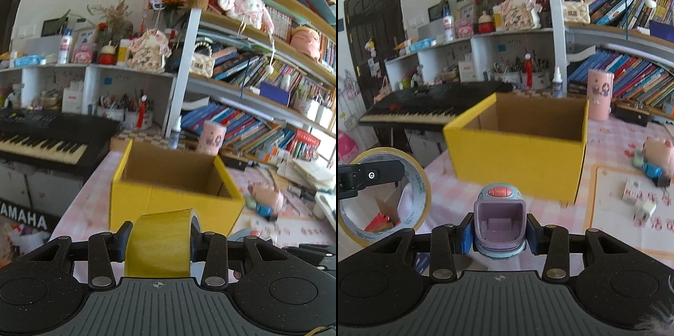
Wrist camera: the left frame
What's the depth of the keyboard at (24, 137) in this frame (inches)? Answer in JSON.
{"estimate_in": 23.2}

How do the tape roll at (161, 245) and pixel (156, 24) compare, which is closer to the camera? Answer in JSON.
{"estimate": "tape roll at (161, 245)"}

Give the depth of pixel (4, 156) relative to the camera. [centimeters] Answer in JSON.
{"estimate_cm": 50.1}

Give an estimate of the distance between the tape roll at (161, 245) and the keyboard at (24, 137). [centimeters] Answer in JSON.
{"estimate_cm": 75.7}

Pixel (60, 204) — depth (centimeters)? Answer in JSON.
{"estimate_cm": 104.0}

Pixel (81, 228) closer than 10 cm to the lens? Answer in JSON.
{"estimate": false}

